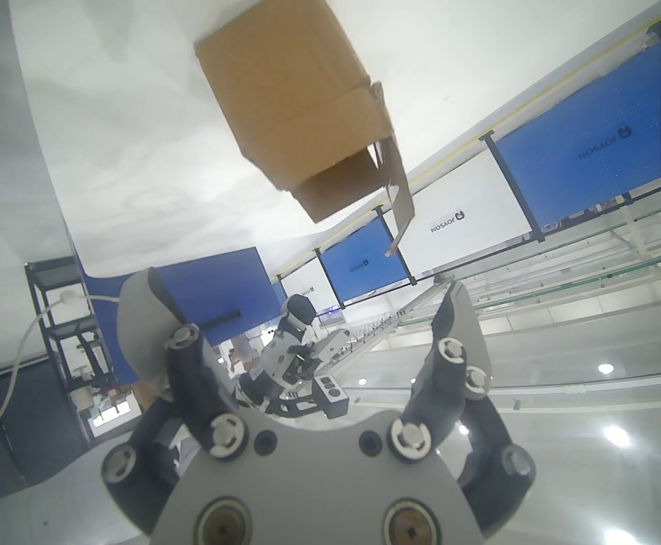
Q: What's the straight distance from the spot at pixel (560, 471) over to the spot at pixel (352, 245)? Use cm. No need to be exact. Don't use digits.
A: four hundred seven centimetres
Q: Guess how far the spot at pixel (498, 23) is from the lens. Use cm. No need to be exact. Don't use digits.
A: twenty-two centimetres
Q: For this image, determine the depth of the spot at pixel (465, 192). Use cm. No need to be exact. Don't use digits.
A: two hundred sixty-five centimetres
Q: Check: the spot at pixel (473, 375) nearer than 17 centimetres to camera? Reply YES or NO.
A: YES
